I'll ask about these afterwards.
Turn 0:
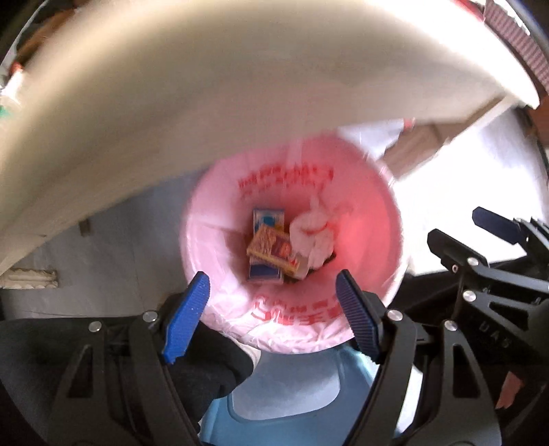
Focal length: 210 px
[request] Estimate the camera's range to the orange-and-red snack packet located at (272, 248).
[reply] approx. 14.0in
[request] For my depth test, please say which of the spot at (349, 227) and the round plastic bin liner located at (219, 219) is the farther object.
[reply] the spot at (349, 227)
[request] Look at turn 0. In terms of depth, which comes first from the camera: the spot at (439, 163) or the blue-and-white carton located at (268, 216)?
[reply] the blue-and-white carton located at (268, 216)
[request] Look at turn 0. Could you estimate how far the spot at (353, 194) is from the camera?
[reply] approx. 11.4in
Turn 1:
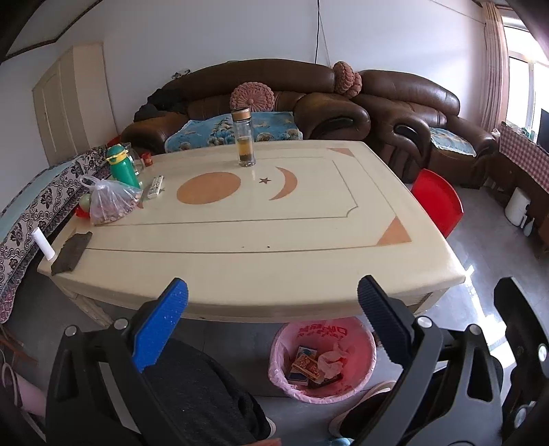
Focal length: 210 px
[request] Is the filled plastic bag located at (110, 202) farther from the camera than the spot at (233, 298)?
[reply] yes
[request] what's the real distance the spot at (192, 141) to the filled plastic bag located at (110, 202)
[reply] approx. 36.2in
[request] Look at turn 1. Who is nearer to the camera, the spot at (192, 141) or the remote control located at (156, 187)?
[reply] the remote control located at (156, 187)
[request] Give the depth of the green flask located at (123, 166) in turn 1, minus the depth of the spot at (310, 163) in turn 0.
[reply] 10.0in
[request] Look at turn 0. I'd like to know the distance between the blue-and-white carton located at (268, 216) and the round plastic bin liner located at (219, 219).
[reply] approx. 5.8in
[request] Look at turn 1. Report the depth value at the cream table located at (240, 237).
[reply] approx. 17.9in
